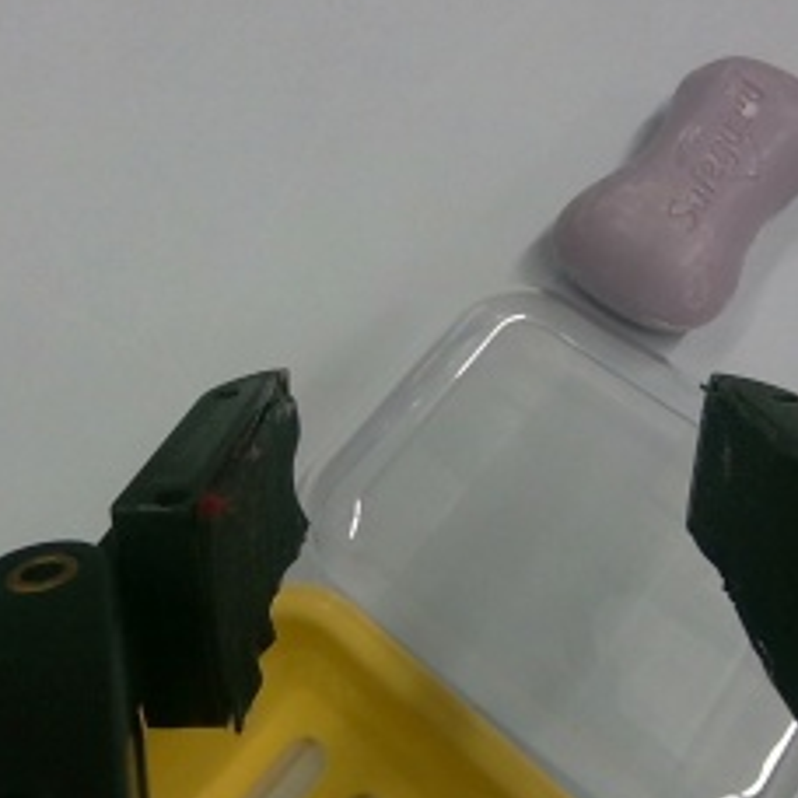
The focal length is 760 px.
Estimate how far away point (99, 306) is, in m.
0.230
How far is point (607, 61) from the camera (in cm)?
26.1
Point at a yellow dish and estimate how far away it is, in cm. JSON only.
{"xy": [386, 750], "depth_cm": 16.5}
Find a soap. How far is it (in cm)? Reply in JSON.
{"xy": [705, 187], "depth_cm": 19.9}
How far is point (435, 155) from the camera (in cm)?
24.8
